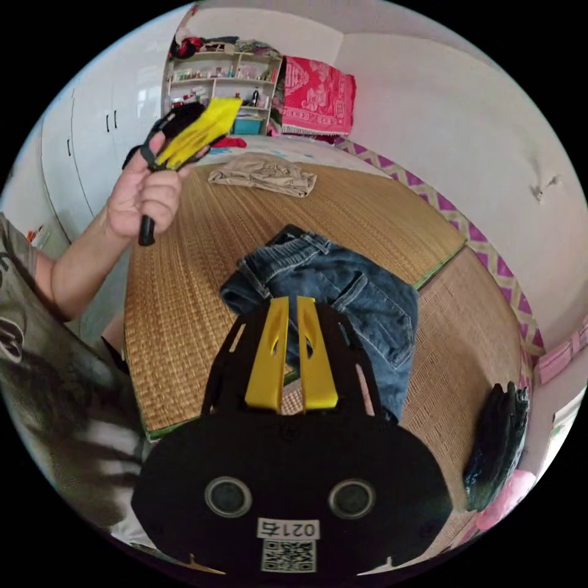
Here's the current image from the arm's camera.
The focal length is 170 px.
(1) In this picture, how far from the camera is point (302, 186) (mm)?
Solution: 659
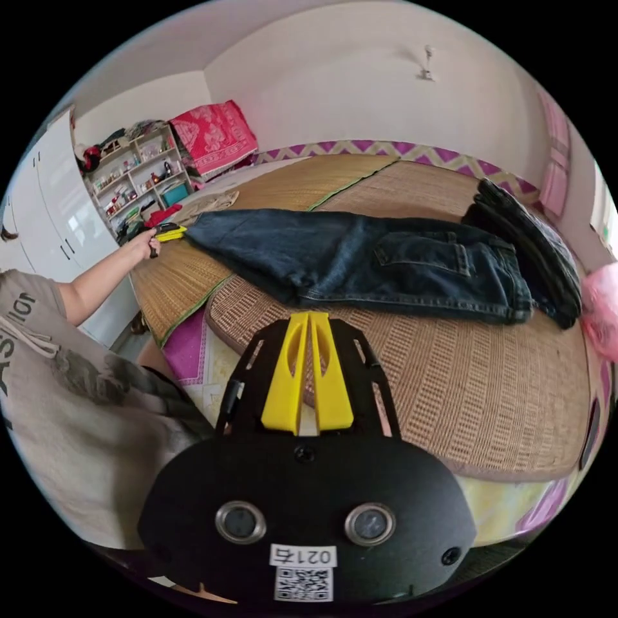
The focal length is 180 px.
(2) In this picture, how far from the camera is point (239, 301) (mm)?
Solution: 434
